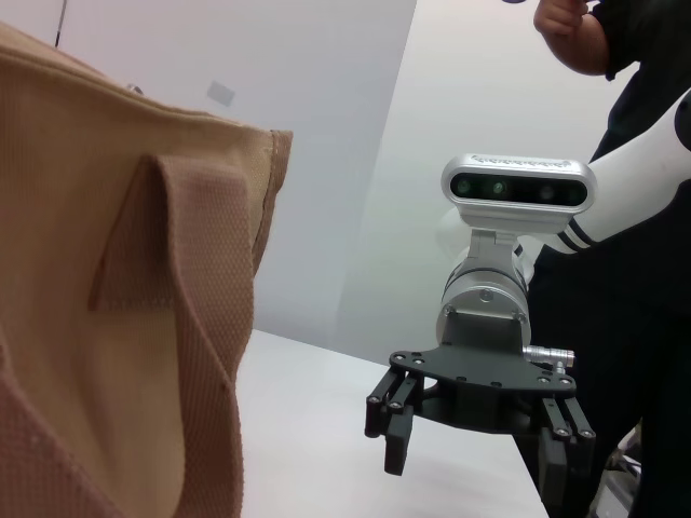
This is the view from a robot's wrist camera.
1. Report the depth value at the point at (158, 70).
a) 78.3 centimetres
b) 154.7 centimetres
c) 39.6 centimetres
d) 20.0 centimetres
a) 78.3 centimetres
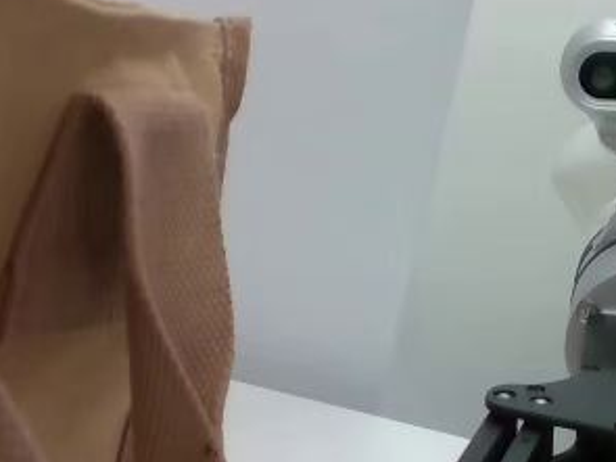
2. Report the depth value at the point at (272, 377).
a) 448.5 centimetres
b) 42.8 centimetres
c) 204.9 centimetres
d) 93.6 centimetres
d) 93.6 centimetres
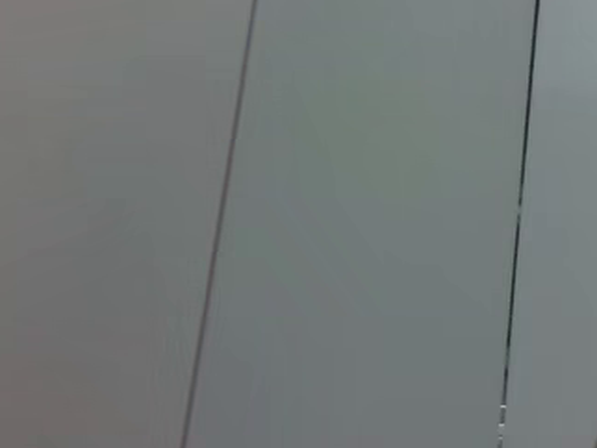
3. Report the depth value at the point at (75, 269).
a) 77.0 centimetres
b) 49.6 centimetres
b) 49.6 centimetres
